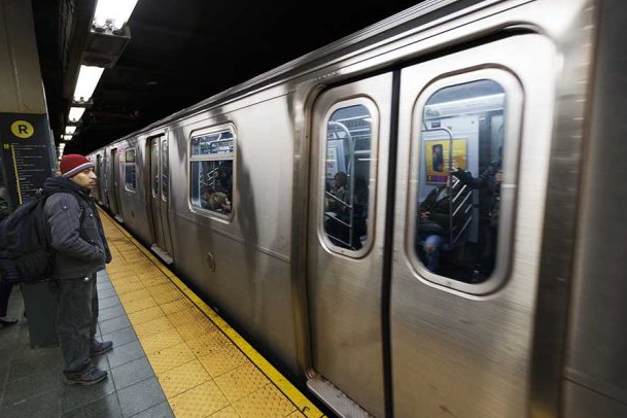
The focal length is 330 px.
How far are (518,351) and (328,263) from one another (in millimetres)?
1088

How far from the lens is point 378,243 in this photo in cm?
177

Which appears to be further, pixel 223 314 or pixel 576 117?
pixel 223 314

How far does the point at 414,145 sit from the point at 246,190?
1.60 m

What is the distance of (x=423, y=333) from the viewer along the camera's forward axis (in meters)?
1.61

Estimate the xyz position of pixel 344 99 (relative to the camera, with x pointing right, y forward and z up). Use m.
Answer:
(0.18, 1.93, 0.64)

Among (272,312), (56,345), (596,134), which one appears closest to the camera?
(596,134)

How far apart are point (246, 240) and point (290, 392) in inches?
48.2

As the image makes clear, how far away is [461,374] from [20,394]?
320cm

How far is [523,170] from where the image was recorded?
123cm

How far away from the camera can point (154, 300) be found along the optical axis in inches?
164

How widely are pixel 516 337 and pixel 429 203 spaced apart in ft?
2.05

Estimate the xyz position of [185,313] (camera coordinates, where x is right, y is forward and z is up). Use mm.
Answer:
(-1458, 3772, -1186)

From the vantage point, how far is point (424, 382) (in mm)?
1655

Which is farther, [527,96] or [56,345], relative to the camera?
[56,345]

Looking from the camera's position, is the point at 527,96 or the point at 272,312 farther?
the point at 272,312

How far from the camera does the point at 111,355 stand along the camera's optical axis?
3.06 m

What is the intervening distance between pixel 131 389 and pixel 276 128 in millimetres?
2331

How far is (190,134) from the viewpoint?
393 cm

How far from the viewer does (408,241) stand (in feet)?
5.38

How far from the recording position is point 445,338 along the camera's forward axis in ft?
4.97

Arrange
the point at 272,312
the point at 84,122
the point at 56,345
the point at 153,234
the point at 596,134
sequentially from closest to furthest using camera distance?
the point at 596,134, the point at 272,312, the point at 56,345, the point at 153,234, the point at 84,122

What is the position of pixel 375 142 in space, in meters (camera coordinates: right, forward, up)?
(0.32, 1.75, 0.35)
